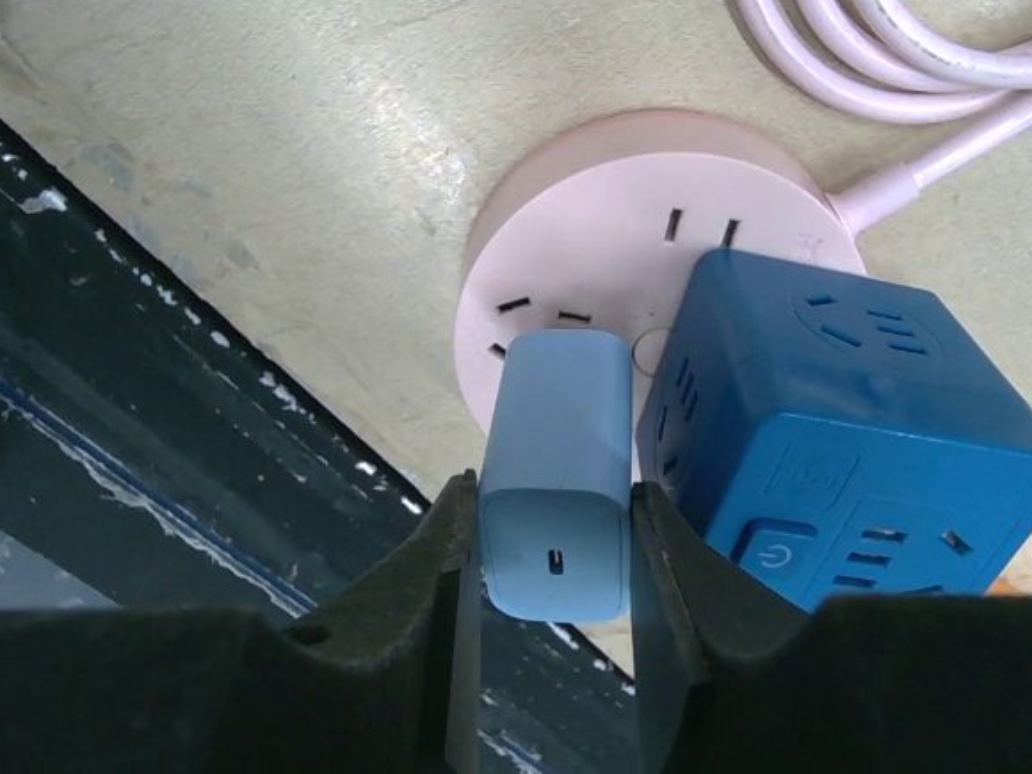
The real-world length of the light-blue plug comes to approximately 6 cm.
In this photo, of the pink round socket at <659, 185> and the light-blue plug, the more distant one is the pink round socket.
